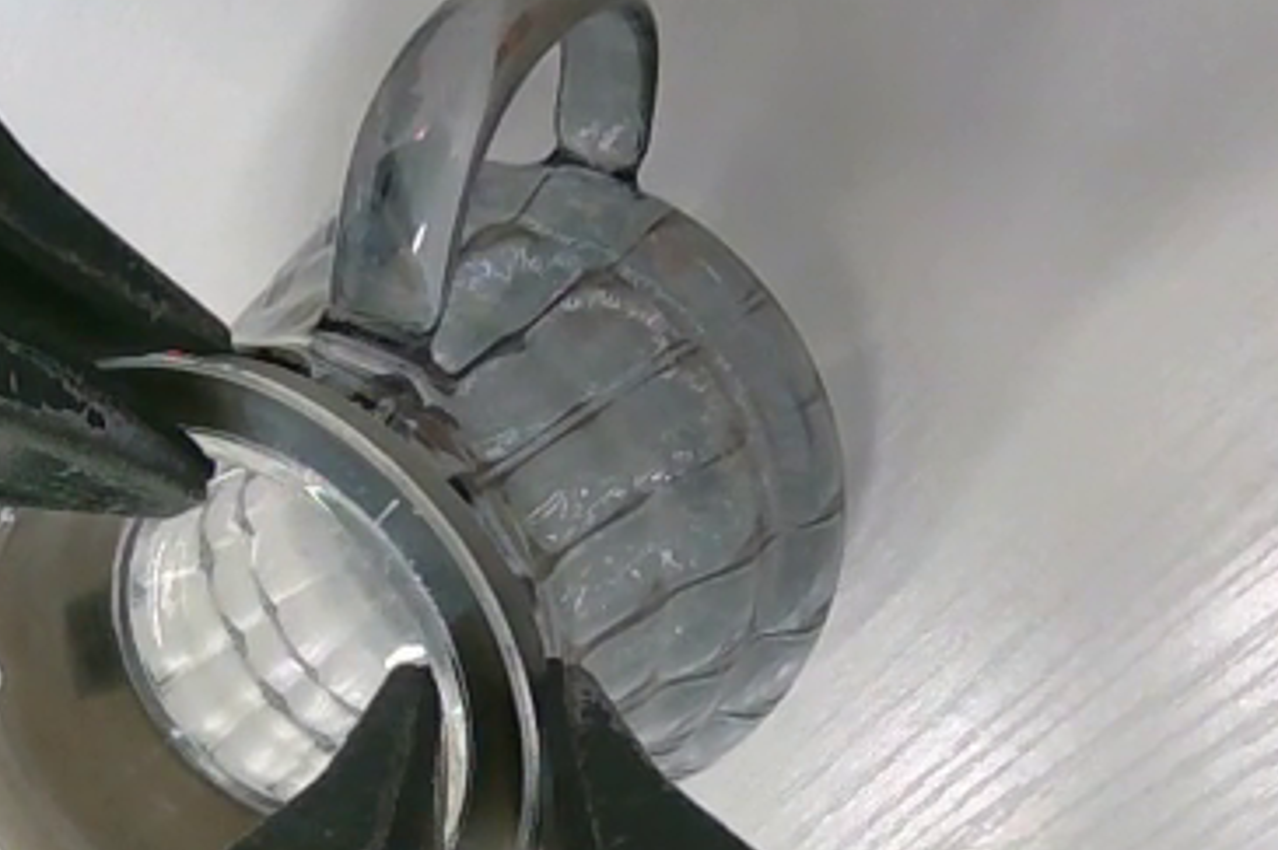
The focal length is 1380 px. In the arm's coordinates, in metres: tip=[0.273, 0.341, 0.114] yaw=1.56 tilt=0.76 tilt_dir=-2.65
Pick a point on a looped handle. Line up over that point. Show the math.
Looped handle: at (453, 78)
Going straight down, the gripper lands at: (610, 615)
Gap right in the image ≈ -0.013 m
Gap up in the image ≈ 0.066 m
Image right, in the arm's axes = (cos(yaw), sin(yaw)) = (cos(1.56), sin(1.56)) = (0.011, 1.000)
Image up, in the arm's axes = (-sin(yaw), cos(yaw)) = (-1.000, 0.011)
Move = gap right × image right + gap up × image up = -0.013 × (0.011, 1.000) + 0.066 × (-1.000, 0.011) = (-0.066, -0.012) m
New position = tip + move = (0.273, 0.341) + (-0.066, -0.012) = (0.207, 0.329) m
Length of the move = √((-0.066)² + (-0.012)²) = 0.067 m
Lined up already (within 0.02 m)? 0.067 ≥ 0.02, so no
